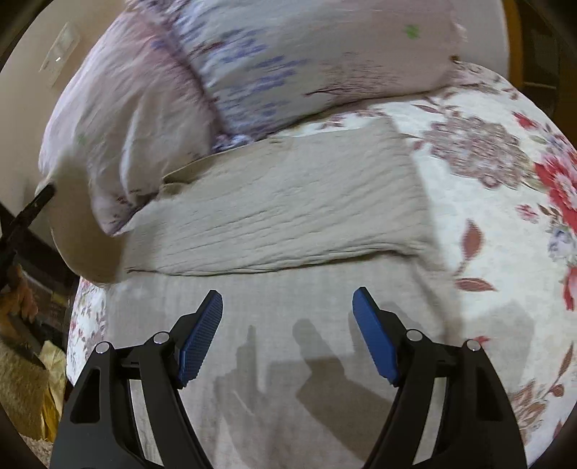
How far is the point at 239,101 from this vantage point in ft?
1.082

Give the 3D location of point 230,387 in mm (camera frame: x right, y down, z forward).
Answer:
(-55, 125, 192)

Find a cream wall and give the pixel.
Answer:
(32, 54)

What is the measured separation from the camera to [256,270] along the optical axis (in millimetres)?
240

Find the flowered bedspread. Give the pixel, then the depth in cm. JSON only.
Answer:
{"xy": [487, 202], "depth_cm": 18.8}

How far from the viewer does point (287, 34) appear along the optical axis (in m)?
0.237

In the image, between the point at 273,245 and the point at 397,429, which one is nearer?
the point at 397,429

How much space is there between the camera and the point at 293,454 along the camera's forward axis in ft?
0.468

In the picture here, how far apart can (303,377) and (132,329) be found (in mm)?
254

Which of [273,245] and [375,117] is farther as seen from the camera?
[375,117]

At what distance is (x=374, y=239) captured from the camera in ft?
0.672

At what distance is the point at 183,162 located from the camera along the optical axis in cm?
36.5

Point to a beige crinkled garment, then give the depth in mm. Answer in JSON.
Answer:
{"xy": [289, 202], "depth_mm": 268}

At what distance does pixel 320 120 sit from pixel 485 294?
1.056ft

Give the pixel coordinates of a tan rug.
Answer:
(22, 390)

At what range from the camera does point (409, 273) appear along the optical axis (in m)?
0.181

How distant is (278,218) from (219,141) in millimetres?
220

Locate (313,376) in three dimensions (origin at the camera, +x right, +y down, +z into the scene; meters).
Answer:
(0.015, 0.098, 0.171)

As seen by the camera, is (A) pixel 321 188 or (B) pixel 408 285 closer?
(B) pixel 408 285

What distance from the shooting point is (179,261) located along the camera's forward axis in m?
0.299

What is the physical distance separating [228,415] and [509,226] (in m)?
0.302
